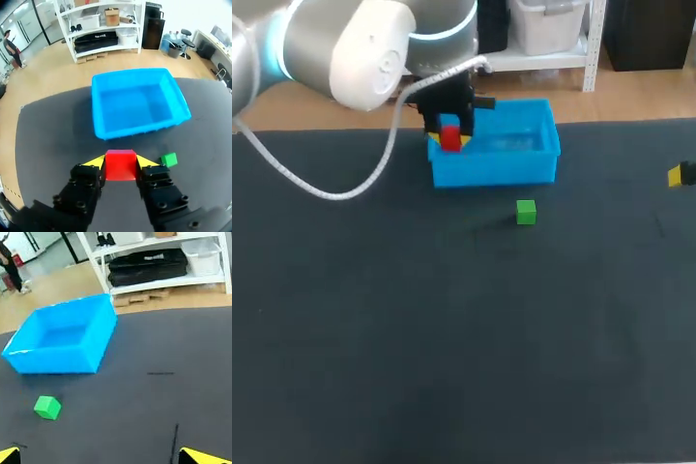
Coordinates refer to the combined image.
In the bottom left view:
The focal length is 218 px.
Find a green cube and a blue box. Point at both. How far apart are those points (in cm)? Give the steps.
Green cube: at (47, 406), depth ≈ 35.0 cm
Blue box: at (62, 336), depth ≈ 53.2 cm
Gap across the image ≈ 15.3 cm
Depth gap = 53.2 - 35.0 = 18.2 cm
Total distance = √(gap across the image² + depth gap²) = √(15.3² + 18.2²) = 23.8 cm
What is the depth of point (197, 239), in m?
1.556
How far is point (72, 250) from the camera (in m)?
3.378
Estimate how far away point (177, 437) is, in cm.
26.7
